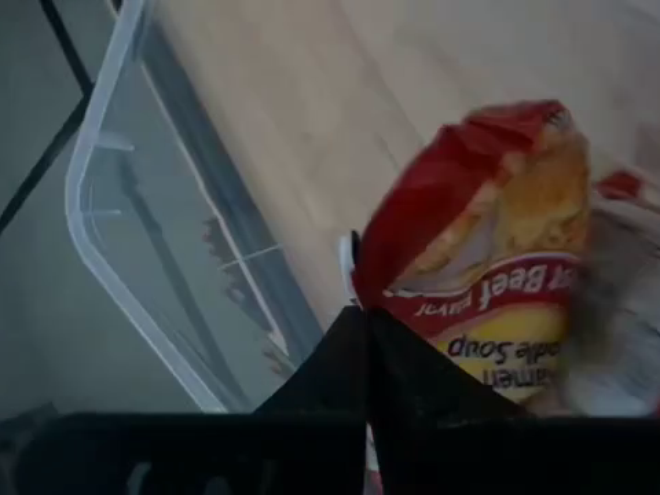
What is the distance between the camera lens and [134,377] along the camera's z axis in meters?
1.82

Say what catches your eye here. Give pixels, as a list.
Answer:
- dark red Maruchan packet [491, 261]

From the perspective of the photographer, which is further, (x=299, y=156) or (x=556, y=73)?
(x=299, y=156)

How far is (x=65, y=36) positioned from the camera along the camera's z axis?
183.3 cm

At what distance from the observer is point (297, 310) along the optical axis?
0.31m

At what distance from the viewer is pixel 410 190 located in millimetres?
114

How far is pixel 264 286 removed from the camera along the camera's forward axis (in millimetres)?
326

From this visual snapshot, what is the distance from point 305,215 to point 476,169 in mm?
199

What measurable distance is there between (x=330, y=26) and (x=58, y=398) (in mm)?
2432

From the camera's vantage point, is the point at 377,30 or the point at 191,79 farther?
the point at 191,79

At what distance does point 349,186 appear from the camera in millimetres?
286

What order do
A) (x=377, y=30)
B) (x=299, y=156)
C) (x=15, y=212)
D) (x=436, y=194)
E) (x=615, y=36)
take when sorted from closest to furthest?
(x=436, y=194), (x=615, y=36), (x=377, y=30), (x=299, y=156), (x=15, y=212)

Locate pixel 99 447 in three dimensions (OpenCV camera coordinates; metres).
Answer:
(-0.018, 0.016, 0.035)

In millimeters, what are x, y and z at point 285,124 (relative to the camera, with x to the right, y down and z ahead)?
(-31, -84, 306)

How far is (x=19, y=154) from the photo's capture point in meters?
2.10

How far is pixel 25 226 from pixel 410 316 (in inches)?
99.08

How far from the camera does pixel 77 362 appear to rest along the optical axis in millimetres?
2023

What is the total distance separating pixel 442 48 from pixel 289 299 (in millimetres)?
187
